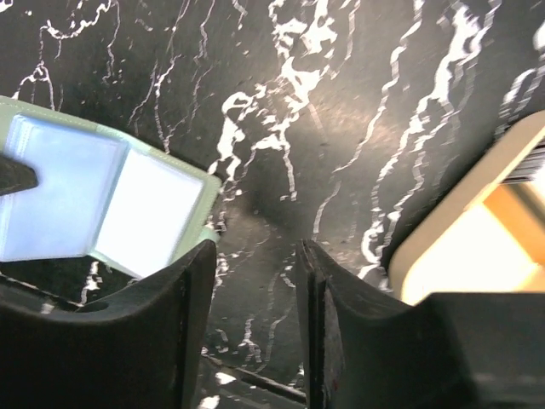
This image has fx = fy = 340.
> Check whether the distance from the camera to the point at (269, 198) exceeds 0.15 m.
yes
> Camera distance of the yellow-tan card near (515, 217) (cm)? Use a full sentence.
In this image, the depth of the yellow-tan card near (515, 217) is roughly 23.5 cm.
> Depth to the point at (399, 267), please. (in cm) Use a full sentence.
The point at (399, 267) has a depth from the camera of 24.6 cm.
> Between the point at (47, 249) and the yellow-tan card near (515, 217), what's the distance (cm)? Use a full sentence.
In the real scene, the point at (47, 249) and the yellow-tan card near (515, 217) are separated by 33.1 cm, point to point.
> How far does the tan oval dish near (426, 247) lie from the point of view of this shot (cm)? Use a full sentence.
The distance from the camera to the tan oval dish near (426, 247) is 22.5 cm.
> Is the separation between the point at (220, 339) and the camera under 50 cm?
yes
